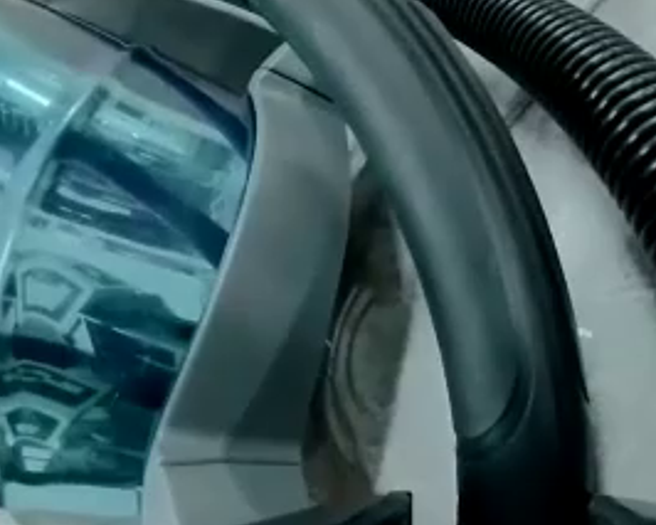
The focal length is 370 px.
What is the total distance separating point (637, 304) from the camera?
88mm

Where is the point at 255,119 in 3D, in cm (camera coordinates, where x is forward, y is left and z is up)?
(18.7, 3.7, 6.7)

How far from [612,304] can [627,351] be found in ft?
0.057

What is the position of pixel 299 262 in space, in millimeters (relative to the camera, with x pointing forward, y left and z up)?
(166, 12, 0)

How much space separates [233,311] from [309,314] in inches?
1.26

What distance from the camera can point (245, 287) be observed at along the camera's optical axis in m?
0.153

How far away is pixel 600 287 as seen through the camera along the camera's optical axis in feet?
0.337

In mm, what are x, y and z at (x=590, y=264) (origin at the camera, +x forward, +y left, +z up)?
(109, -90, 1)

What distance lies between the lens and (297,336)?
161 mm

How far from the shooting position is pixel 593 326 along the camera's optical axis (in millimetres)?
101

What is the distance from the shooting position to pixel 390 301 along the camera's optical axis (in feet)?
0.630

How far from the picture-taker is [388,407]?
178mm

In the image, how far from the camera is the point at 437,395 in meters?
0.158

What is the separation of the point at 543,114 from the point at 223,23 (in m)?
0.252

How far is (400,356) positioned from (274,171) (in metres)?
0.104

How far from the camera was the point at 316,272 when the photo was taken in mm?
169
